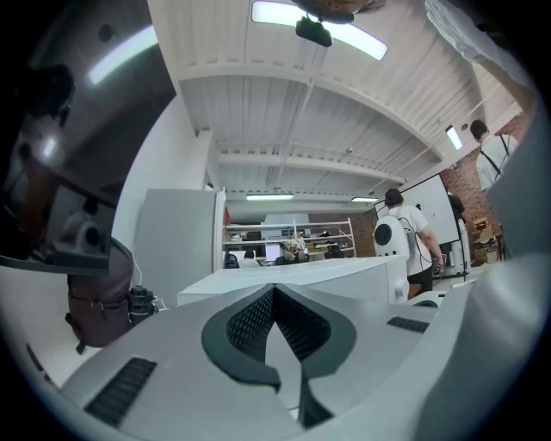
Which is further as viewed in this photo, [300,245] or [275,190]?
[275,190]

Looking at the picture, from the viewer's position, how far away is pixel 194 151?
1.489m

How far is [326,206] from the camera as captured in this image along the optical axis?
4.394m

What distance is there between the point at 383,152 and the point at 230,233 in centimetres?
445.2

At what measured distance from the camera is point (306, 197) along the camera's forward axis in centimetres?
412.9

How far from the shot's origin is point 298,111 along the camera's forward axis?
146.4 centimetres

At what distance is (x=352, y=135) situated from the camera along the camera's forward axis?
1.966m

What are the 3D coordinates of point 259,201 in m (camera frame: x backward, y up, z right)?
(-4.036, 0.503, -0.445)

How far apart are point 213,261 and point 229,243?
8.723 feet

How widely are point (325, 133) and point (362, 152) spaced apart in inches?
46.37

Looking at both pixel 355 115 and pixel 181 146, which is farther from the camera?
pixel 355 115

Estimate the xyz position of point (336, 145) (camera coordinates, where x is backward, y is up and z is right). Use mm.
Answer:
(-2244, 1439, 1248)

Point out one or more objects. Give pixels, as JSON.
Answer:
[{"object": "microwave", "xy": [327, 275]}]

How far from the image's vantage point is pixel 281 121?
68.05 inches

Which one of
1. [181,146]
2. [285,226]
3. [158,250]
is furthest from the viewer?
[285,226]

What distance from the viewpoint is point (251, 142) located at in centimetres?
206.6

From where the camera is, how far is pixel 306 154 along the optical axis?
2475 mm

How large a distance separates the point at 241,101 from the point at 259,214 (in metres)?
3.246
